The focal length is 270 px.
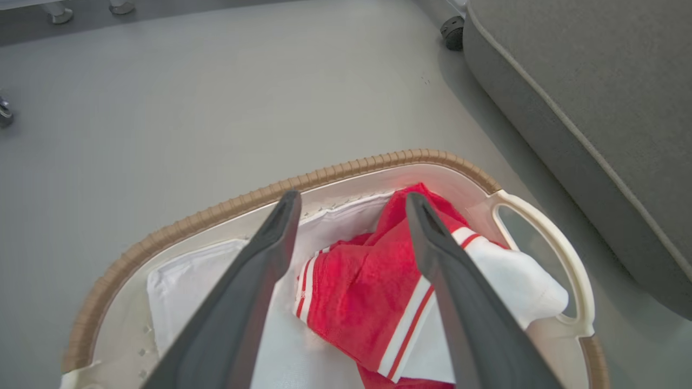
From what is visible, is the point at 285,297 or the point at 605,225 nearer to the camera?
the point at 285,297

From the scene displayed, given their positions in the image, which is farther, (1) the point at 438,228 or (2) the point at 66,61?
(2) the point at 66,61

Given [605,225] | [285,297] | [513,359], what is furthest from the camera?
[605,225]

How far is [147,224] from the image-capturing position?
292 mm

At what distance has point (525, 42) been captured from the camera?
1.082 ft

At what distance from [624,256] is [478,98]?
0.320 metres

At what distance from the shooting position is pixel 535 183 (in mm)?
419

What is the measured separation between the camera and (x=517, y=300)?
0.176 m

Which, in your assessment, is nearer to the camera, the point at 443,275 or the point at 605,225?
the point at 443,275

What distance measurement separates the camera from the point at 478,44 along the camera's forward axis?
0.394 metres

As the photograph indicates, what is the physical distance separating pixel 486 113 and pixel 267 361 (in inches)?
19.17

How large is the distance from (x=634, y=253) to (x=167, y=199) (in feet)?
1.904

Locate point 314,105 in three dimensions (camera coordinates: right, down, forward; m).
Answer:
(-0.048, -0.123, 0.405)

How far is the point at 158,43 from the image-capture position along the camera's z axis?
40.3 cm

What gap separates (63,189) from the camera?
0.289 meters

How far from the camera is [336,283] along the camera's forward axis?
20.4 cm

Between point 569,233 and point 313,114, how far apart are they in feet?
1.403

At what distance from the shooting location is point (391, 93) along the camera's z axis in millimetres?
444

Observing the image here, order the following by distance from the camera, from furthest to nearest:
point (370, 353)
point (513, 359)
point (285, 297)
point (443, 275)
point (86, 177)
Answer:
point (86, 177)
point (285, 297)
point (370, 353)
point (443, 275)
point (513, 359)

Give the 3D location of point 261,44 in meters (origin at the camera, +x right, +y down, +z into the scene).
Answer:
(-0.144, -0.239, 0.441)

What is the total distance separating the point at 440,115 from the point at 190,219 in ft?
1.331

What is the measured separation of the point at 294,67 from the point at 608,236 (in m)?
0.520

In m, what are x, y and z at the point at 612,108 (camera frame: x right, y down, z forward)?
(0.288, -0.083, 0.274)
